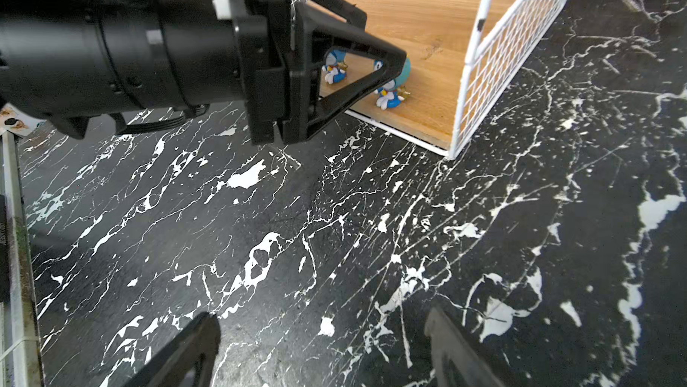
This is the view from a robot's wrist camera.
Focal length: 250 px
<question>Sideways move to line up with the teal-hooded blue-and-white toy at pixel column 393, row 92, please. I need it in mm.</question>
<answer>right: 59mm</answer>
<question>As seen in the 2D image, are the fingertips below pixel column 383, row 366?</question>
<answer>no</answer>
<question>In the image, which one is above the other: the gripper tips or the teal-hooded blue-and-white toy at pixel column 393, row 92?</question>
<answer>the teal-hooded blue-and-white toy at pixel column 393, row 92</answer>
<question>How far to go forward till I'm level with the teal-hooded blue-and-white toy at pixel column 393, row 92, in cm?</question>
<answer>around 16.8cm</answer>
